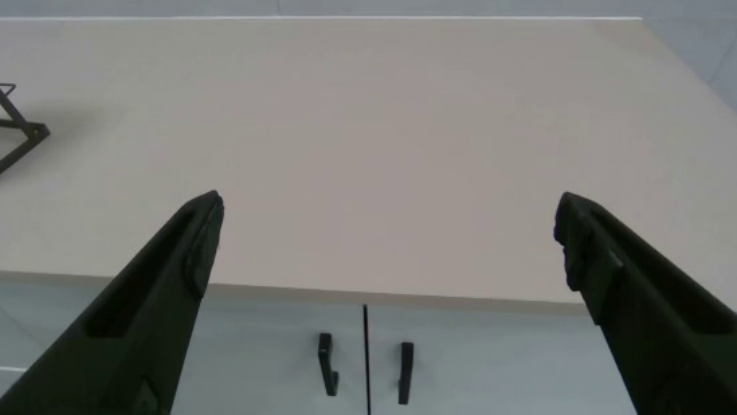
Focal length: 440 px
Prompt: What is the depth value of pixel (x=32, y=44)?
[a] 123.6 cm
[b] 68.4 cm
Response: b

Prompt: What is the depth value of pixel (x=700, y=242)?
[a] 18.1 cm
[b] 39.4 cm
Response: b

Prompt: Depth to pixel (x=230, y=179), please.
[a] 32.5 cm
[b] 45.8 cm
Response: b

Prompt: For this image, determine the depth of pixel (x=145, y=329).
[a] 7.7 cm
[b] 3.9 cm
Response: a

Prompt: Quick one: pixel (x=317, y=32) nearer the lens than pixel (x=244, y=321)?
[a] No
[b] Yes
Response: a

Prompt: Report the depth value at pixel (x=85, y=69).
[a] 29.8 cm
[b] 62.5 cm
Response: b

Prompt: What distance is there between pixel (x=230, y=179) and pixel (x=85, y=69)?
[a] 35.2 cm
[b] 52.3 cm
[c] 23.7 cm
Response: a

